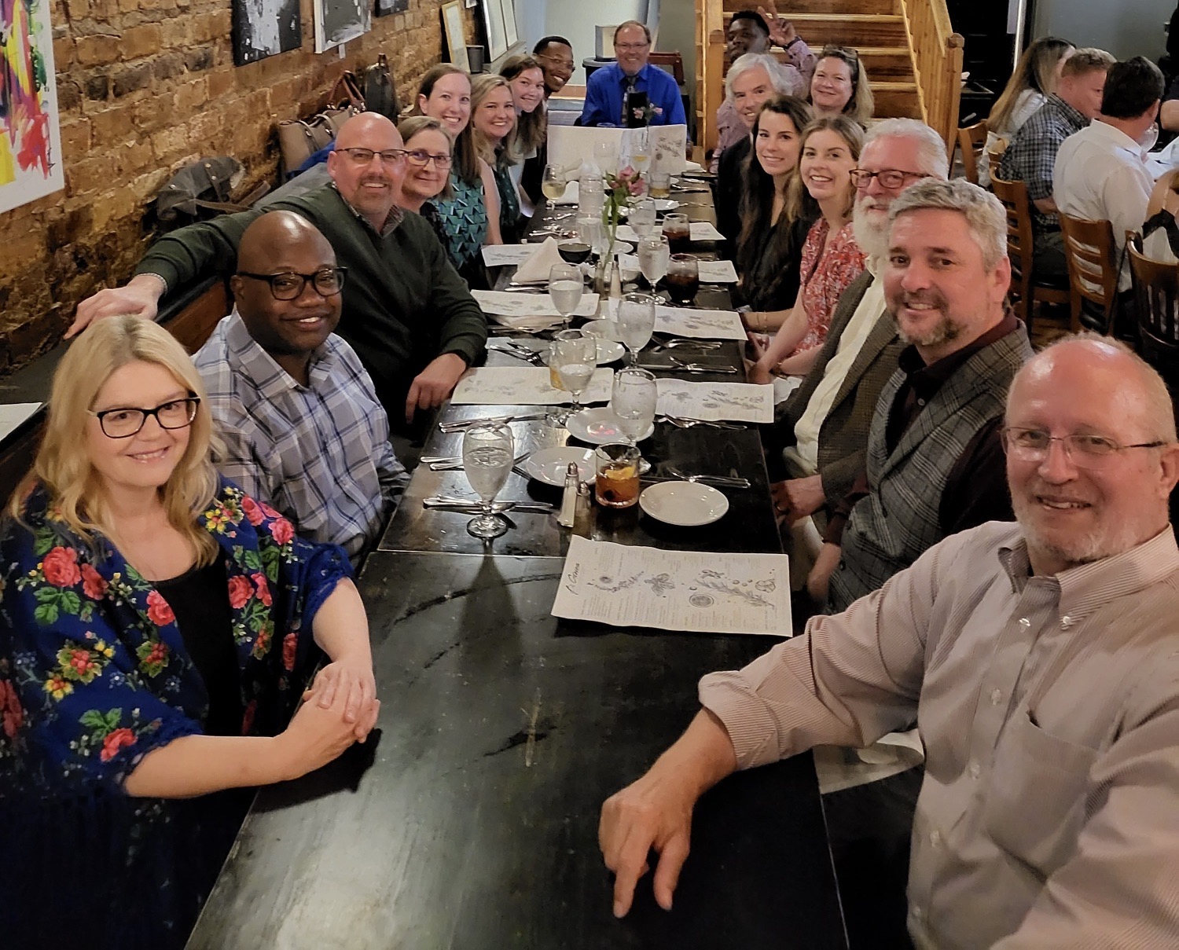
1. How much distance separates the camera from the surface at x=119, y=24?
approximately 2.80 m
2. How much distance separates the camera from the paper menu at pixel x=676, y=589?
approximately 1.97 m
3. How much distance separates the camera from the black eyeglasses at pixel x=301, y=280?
approximately 2.30 m
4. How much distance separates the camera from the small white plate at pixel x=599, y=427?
approximately 2.43 m
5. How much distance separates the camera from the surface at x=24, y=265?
approximately 2.54 m
